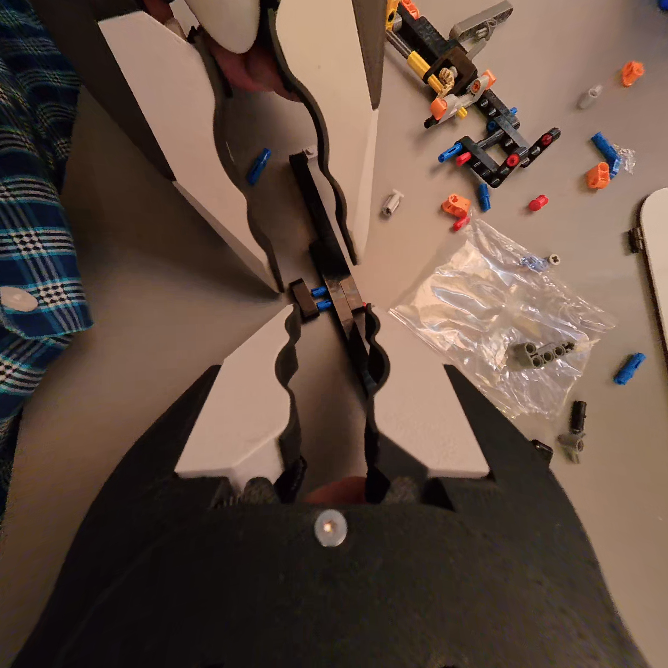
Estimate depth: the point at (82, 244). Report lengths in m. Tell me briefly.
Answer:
Roughly 0.150 meters from the viewpoint.
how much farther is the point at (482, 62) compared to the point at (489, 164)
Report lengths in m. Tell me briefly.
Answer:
0.029 meters, approximately.
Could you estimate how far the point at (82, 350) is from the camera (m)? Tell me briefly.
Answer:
I'd estimate 0.140 meters.
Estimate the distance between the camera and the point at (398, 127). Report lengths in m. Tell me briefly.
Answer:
0.184 meters.
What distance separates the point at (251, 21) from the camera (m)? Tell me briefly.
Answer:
0.100 meters from the camera.
